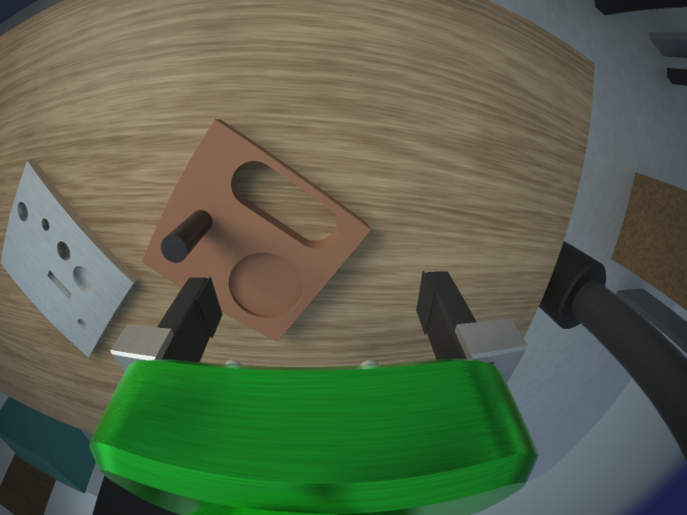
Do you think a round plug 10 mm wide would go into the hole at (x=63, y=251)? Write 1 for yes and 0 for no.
1
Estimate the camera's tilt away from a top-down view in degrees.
Approx. 26 degrees
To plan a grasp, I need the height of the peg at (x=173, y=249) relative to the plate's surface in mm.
Approx. 47 mm
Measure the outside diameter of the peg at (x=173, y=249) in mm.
Approx. 15 mm
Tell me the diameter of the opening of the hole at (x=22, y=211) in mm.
Approx. 19 mm
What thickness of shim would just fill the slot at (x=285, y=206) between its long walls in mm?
Approx. 29 mm
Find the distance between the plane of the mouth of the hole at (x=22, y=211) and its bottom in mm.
Approx. 9 mm
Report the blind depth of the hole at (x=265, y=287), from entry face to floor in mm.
Approx. 4 mm
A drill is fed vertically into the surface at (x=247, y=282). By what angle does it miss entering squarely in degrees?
Approx. 0 degrees
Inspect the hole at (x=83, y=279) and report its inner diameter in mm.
Approx. 26 mm
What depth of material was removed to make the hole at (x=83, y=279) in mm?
Approx. 6 mm
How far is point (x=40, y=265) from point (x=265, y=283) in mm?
Approx. 229 mm
